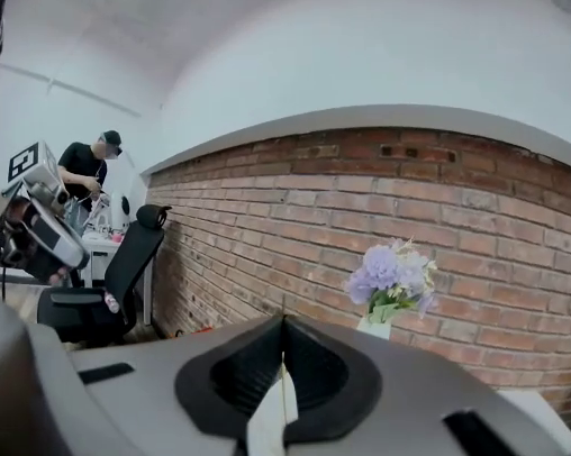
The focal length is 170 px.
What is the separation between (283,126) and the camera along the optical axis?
54.8cm

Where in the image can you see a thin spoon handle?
(283, 371)

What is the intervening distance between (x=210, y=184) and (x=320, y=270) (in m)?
0.762

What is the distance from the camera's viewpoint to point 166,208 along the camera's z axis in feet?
3.098

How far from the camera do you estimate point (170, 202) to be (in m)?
1.199

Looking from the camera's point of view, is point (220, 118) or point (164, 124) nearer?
point (220, 118)

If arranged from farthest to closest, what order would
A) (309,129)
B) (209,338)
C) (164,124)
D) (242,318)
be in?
(164,124) → (242,318) → (309,129) → (209,338)

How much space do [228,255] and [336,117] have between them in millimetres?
681

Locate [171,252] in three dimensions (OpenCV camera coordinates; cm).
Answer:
(-82.3, 17.1, 107.9)

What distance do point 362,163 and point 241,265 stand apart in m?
0.598

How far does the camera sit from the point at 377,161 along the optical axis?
1.537ft

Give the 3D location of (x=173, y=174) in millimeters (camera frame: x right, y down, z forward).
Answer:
(-945, -459, 1252)

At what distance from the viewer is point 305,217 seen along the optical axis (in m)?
0.571

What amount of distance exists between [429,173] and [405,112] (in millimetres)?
179

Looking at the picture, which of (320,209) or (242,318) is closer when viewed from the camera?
(320,209)

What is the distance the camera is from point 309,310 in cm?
51.2

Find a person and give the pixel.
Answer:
(93, 170)

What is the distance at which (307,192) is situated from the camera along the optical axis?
579 mm

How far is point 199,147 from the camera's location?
32.64 inches
